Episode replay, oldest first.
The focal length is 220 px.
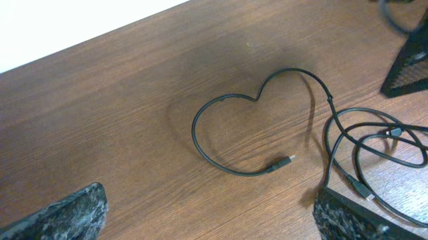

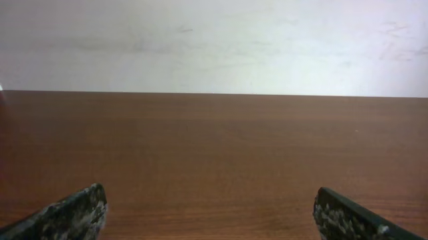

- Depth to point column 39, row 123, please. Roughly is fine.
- About 46 cm.
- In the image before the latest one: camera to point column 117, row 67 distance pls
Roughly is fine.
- About 47 cm.
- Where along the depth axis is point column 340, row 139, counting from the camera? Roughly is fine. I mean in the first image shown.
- About 37 cm.
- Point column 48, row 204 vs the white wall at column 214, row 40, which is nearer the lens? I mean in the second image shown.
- Point column 48, row 204.
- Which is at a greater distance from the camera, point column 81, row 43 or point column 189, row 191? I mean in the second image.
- Point column 81, row 43.
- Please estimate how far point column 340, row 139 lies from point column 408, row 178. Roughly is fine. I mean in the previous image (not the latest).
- About 12 cm.
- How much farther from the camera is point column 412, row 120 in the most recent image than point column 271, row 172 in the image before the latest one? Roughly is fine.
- 17 cm.
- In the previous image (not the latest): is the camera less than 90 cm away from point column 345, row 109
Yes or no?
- Yes.
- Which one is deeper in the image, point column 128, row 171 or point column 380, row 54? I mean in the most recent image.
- Point column 380, row 54.
